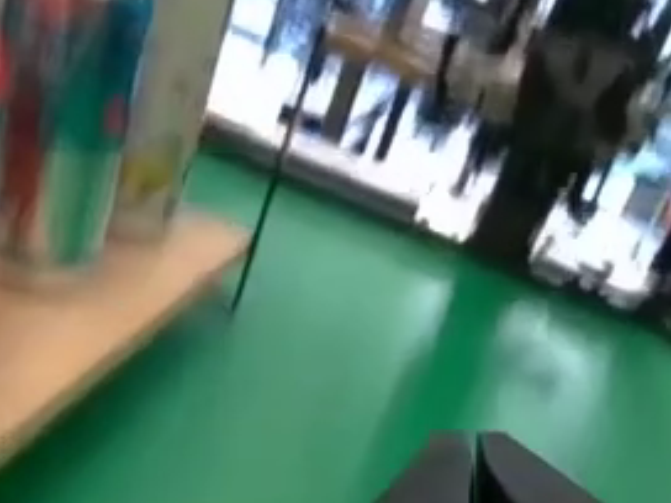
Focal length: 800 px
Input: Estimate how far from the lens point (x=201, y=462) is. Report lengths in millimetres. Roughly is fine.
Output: 352
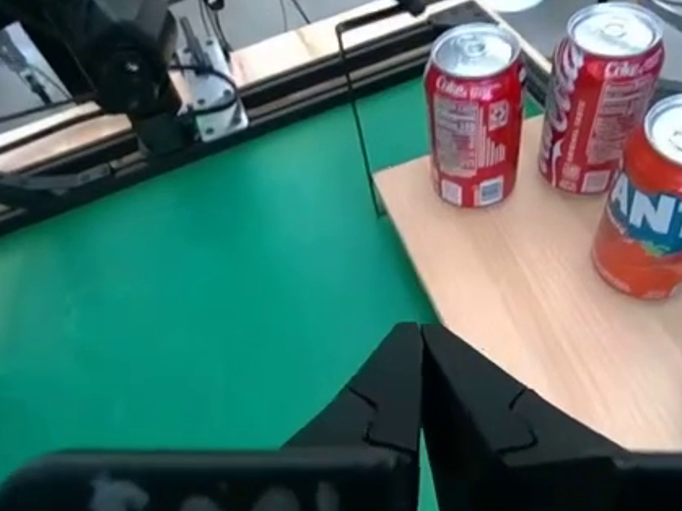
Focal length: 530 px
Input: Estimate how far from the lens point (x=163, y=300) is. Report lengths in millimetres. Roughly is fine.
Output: 471
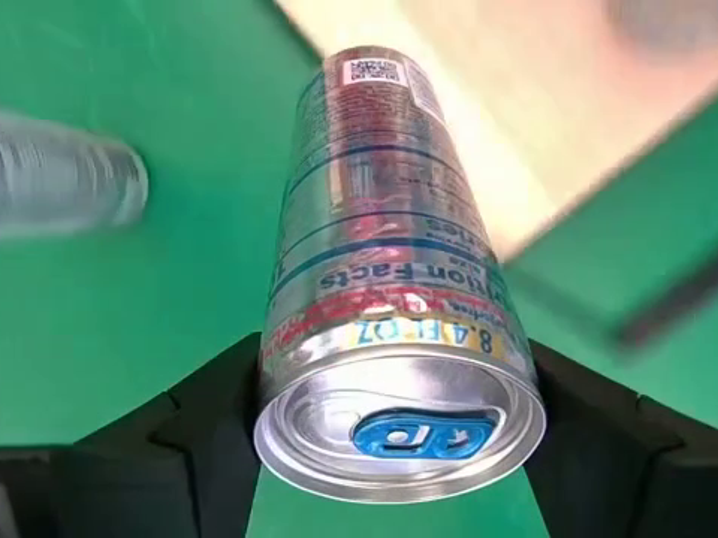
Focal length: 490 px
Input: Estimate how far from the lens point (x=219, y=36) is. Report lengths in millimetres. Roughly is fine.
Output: 297
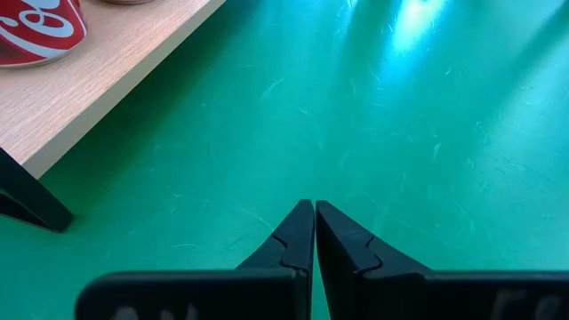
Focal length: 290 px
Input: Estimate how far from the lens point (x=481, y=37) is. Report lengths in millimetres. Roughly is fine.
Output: 351
